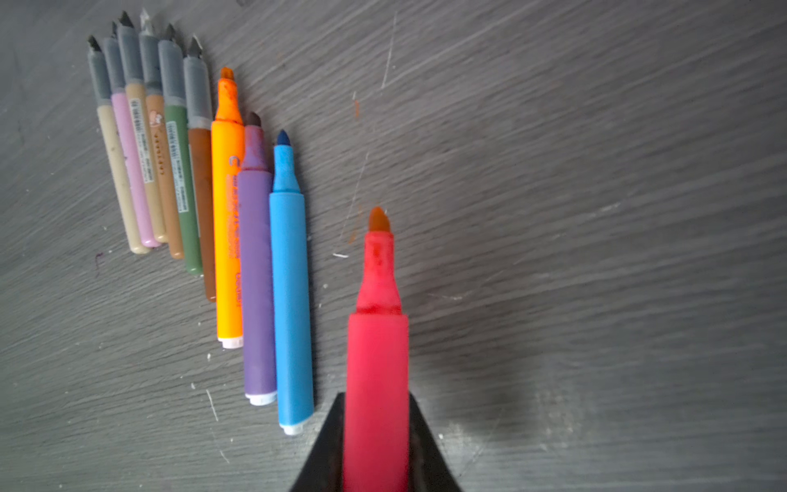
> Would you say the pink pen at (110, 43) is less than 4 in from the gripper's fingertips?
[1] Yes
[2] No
[2]
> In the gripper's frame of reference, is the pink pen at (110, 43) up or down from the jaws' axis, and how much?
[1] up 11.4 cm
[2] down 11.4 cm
[1]
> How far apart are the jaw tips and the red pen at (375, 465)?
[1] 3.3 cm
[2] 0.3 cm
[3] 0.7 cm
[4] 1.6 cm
[1]
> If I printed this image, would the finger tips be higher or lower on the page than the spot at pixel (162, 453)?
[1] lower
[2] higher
[2]
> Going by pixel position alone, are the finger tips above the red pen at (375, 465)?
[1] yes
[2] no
[1]
